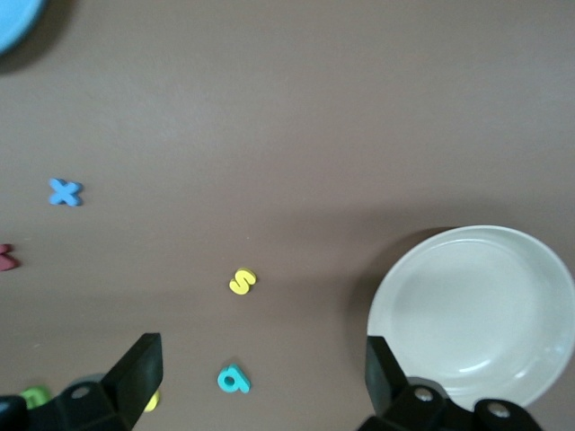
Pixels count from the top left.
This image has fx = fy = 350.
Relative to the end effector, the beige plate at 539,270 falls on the right.
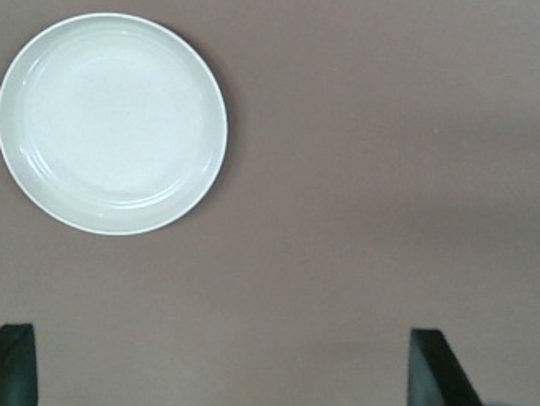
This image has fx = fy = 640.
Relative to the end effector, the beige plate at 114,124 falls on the left.
